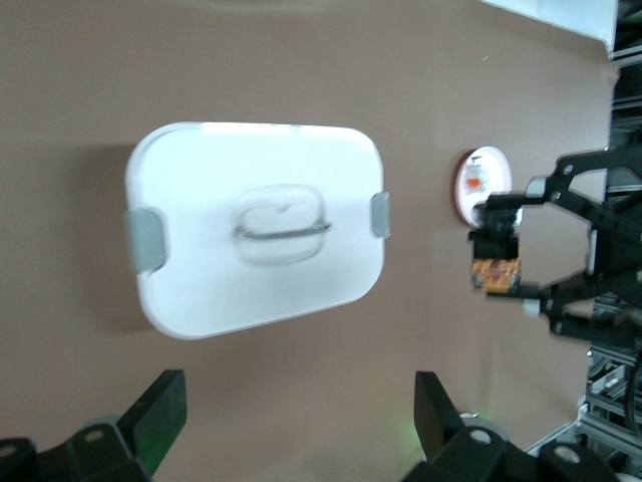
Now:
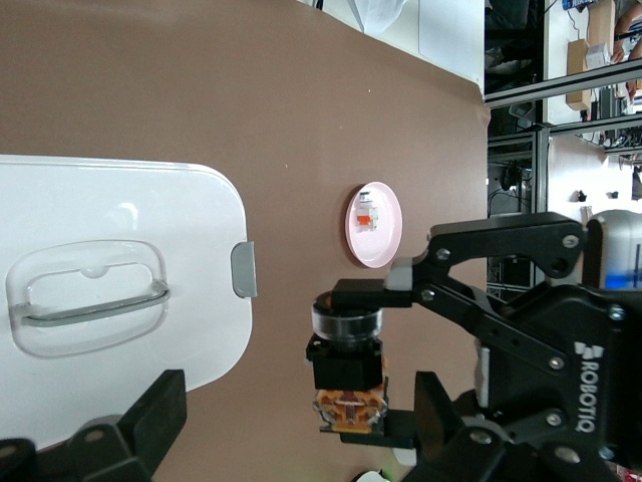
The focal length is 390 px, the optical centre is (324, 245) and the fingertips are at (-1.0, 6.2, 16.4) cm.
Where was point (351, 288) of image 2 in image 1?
[501, 194]
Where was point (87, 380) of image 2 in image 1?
[276, 285]
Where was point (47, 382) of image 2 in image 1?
[253, 282]
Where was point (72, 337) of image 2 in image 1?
[269, 253]
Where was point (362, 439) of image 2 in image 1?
[502, 296]
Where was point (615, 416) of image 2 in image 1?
out of view
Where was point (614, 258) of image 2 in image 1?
out of view
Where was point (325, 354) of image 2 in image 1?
[482, 236]
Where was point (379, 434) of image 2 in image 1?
[514, 293]
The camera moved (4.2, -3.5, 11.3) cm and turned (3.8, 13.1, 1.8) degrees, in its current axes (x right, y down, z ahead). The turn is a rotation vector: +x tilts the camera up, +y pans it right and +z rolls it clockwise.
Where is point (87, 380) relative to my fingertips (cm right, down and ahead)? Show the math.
In image 1: (276, 285)
Lens distortion: small
With the camera's turn undone = (276, 285) rotated by (-3.8, -13.1, -1.8) degrees = (182, 318)
Parallax in x = 182 − 87 = 95 px
Pixels from centre = 182 − 324 = -142 px
Depth = (focal length × move right − pixels from centre × move ahead) / parallax = (390 × 4.2 − (-142) × 11.3) / 95 = (1638 − (-1604.6)) / 95 = 3242.6 / 95 = 34.1 cm
Right of the camera ≈ -20.9 cm
Down from the camera ≈ 11.9 cm
From the fingertips = (right, down, depth) − fingertips = (-20.9, 11.9, 34.1) − (-1.0, 6.2, 16.4) = (-19.9, 5.7, 17.7) cm
Between the fingers? no
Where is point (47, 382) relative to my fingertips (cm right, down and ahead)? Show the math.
In image 1: (253, 282)
Lens distortion: small
With the camera's turn undone = (253, 282) rotated by (-3.8, -13.1, -1.8) degrees = (156, 316)
Parallax in x = 156 − 47 = 109 px
Pixels from centre = 156 − 324 = -168 px
Depth = (focal length × move right − pixels from centre × move ahead) / parallax = (390 × 4.2 − (-168) × 11.3) / 109 = (1638 − (-1898.4)) / 109 = 3536.4 / 109 = 32.4 cm
Right of the camera ≈ -23.2 cm
Down from the camera ≈ 11.5 cm
From the fingertips = (right, down, depth) − fingertips = (-23.2, 11.5, 32.4) − (-1.0, 6.2, 16.4) = (-22.2, 5.3, 16.0) cm
Between the fingers? no
